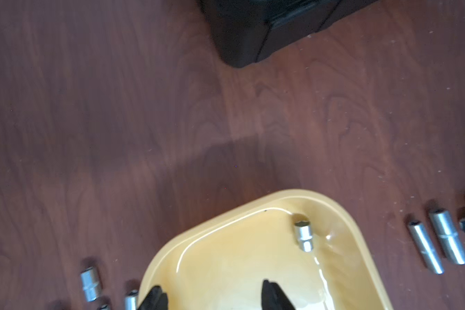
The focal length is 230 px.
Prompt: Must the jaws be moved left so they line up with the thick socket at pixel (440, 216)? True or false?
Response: False

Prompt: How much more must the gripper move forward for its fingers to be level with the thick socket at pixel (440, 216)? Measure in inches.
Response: 4.4 inches.

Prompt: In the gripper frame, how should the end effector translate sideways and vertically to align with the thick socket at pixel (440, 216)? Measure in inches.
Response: 8.5 inches right; 2.5 inches down.

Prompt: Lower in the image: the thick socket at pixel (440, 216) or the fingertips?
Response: The fingertips.

